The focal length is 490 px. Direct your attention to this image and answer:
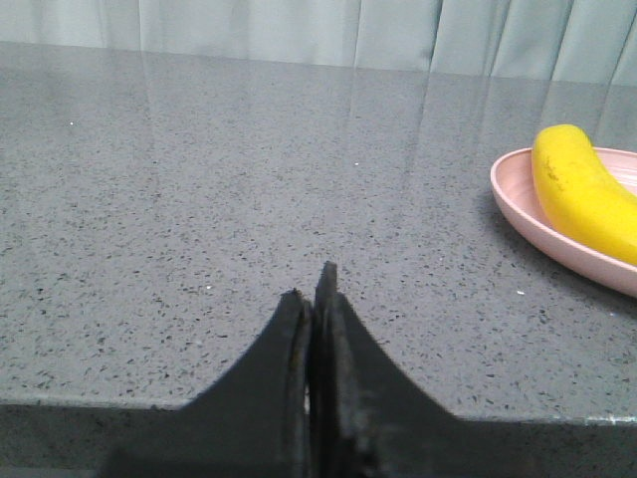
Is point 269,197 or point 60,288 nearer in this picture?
point 60,288

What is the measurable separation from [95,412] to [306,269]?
0.117 meters

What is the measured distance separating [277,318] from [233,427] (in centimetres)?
4.3

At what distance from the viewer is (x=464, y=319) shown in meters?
0.229

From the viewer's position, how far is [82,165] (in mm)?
357

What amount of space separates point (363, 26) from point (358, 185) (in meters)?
0.445

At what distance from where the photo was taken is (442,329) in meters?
0.223

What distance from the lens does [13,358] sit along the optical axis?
0.628ft

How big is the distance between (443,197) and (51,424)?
267 millimetres

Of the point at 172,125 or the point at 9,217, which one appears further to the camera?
the point at 172,125

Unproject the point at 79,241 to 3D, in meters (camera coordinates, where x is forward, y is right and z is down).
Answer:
(0.268, -0.131, 0.013)

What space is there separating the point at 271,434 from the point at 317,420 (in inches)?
1.62

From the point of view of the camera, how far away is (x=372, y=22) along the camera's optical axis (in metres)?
0.716

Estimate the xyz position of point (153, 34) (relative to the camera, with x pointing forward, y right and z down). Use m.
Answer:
(0.730, -0.246, -0.271)

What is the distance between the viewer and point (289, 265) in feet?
0.855

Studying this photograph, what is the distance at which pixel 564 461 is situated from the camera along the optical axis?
194 mm

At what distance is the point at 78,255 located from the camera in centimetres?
25.7

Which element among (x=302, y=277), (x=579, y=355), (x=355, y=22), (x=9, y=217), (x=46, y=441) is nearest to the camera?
(x=46, y=441)

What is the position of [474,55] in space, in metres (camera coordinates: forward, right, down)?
(0.741, 0.234, -0.244)

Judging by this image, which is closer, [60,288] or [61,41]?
[60,288]

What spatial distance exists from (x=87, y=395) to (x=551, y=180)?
10.56 inches

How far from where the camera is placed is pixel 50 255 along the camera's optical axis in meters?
0.255

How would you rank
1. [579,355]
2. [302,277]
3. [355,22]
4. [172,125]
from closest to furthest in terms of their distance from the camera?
[579,355], [302,277], [172,125], [355,22]
